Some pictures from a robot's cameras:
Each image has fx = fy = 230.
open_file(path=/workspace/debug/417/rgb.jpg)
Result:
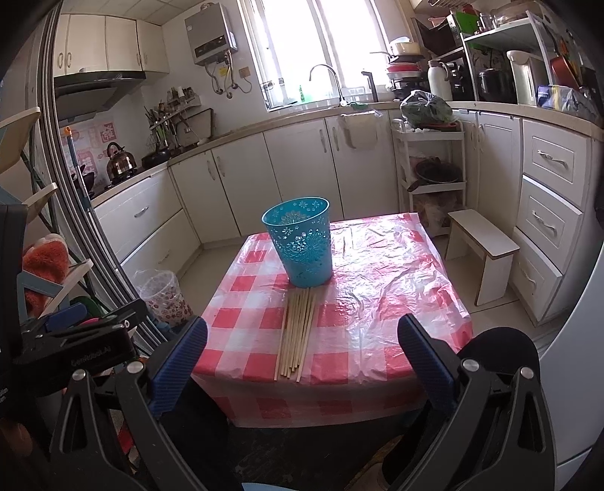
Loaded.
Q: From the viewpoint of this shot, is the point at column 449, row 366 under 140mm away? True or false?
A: true
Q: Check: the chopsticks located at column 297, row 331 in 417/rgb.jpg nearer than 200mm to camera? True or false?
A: false
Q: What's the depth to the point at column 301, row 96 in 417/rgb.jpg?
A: approx. 1539mm
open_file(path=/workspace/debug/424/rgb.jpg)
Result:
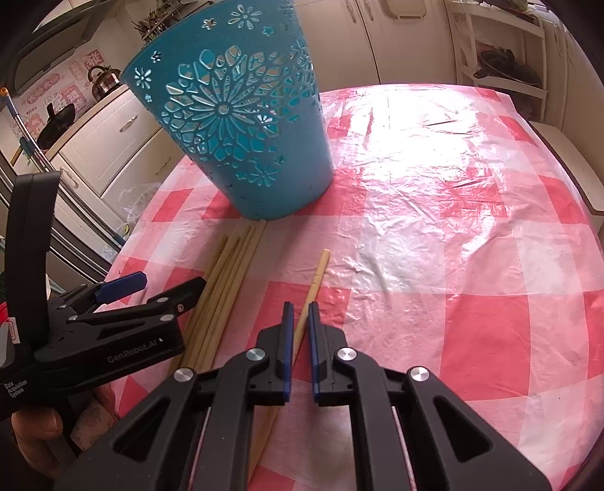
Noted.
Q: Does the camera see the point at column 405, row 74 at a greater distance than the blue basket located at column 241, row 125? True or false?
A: true
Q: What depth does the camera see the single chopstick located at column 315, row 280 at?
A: approx. 141mm
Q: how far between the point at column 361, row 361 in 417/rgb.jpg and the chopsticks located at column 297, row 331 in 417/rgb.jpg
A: approx. 127mm
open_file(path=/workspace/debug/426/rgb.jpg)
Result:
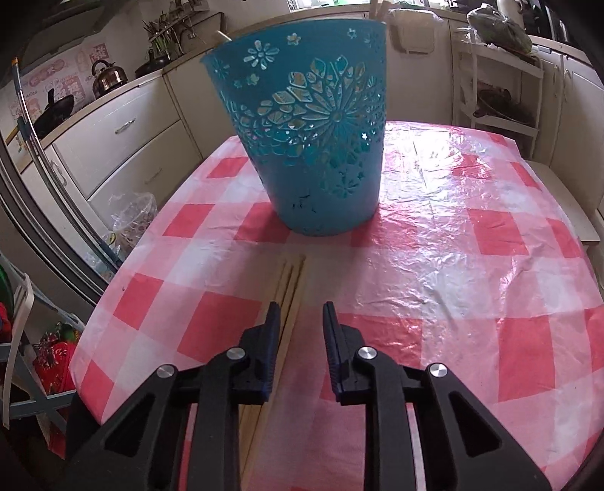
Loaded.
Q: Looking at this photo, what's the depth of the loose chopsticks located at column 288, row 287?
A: approx. 166mm
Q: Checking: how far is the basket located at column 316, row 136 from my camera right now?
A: approx. 122mm
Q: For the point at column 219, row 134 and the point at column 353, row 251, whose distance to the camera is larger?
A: the point at column 219, row 134
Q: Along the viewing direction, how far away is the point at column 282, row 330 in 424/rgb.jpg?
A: approx. 95mm
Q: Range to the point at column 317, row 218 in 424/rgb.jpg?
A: approx. 170mm
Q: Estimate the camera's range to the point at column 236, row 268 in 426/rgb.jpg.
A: approx. 188mm
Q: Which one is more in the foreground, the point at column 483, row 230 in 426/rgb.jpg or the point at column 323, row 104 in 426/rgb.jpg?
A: the point at column 323, row 104 in 426/rgb.jpg
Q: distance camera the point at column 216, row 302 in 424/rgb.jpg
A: approx. 156mm
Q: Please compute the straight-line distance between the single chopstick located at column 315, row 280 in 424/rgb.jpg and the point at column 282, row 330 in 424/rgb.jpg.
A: approx. 52mm
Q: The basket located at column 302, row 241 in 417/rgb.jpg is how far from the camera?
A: approx. 416mm
